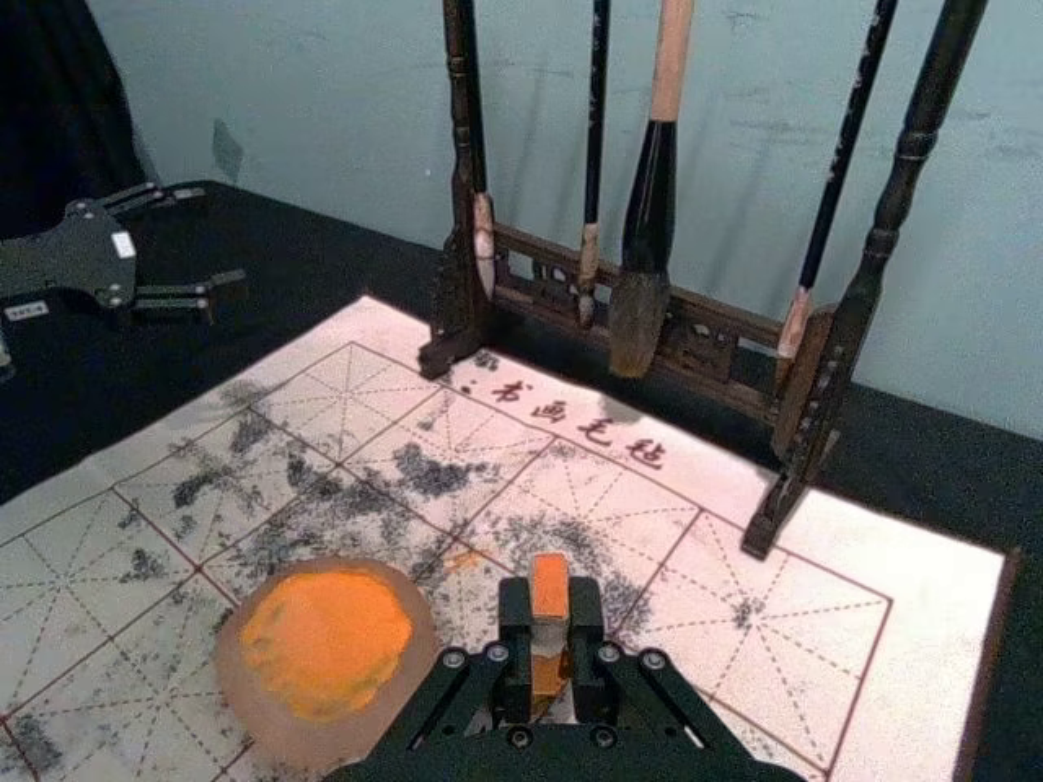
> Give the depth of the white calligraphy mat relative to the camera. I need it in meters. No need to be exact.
0.29 m
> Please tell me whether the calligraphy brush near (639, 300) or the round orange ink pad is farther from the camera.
The calligraphy brush
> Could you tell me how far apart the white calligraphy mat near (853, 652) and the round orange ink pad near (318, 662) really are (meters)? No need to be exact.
0.24 m
